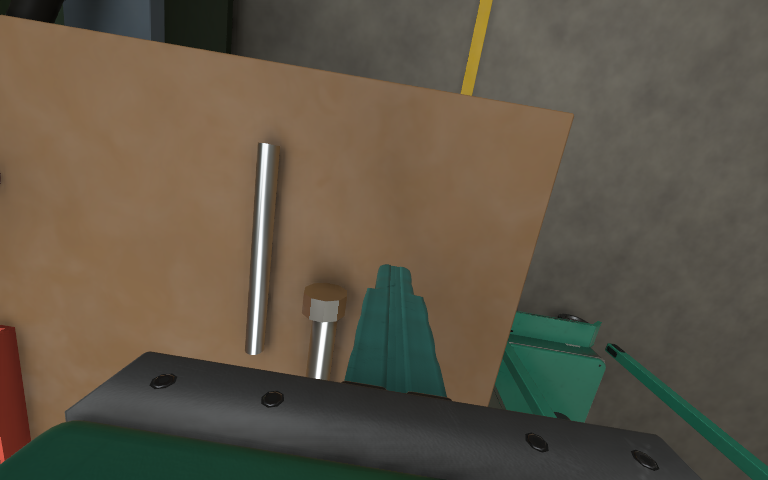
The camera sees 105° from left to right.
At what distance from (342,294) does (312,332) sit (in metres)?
0.04

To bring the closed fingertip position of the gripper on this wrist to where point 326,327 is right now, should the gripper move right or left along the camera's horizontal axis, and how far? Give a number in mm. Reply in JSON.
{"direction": "left", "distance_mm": 54}

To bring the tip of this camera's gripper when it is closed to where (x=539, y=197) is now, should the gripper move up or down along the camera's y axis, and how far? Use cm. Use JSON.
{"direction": "up", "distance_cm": 6.3}

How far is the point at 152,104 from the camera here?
0.23 meters

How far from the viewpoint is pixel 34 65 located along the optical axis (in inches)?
8.98

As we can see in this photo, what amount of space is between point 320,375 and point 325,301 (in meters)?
0.08

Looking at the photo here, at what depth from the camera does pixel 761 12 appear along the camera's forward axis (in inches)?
37.44

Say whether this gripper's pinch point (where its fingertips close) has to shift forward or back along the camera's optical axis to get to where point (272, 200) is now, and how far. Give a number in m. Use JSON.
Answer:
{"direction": "forward", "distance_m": 0.028}

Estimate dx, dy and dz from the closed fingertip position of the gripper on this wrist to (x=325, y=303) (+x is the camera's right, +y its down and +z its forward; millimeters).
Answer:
(-50, 19, 21)

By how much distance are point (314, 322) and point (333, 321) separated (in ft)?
0.08

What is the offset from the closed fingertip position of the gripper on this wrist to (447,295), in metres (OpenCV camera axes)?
(0.050, 0.019, 0.054)

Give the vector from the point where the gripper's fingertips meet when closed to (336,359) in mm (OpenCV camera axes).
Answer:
(-50, 83, 73)

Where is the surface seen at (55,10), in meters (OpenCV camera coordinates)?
(-0.572, -0.399, 0.519)

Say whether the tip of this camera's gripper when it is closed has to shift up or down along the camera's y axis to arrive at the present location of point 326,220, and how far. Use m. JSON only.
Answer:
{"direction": "up", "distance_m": 0.045}

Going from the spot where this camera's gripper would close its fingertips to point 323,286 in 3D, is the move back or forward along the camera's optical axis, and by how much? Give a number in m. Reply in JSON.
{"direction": "forward", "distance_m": 0.046}

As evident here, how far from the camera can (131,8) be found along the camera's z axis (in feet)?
1.97

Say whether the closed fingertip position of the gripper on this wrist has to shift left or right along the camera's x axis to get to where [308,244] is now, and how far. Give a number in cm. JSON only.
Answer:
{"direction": "left", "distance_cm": 7.0}

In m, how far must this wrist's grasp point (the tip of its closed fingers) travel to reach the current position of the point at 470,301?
0.09

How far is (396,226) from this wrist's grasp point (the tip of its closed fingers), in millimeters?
58

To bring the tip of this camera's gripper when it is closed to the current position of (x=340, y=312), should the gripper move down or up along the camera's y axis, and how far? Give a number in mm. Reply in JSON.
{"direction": "down", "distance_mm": 29}
